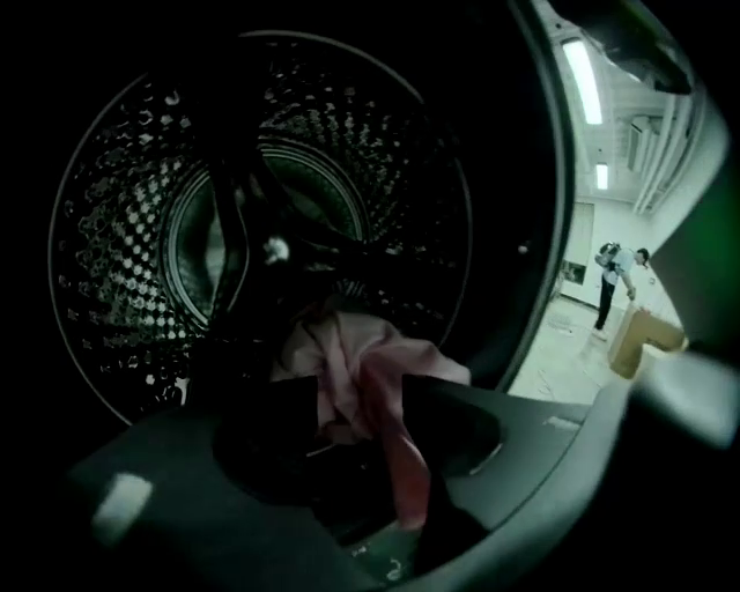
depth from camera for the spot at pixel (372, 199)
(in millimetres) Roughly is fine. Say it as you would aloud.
four hundred seventeen millimetres
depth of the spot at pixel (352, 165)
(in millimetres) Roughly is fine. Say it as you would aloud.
three hundred forty-eight millimetres
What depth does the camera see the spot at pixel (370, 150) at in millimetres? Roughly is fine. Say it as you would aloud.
two hundred seventy millimetres
